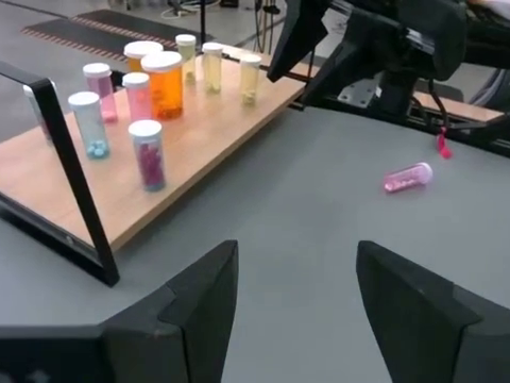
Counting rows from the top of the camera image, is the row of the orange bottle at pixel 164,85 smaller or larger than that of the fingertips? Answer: Smaller
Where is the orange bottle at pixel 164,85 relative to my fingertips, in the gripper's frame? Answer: 12.8 cm to the left / 3.9 cm up / 30.9 cm forward
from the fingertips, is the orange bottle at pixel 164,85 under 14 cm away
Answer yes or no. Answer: No
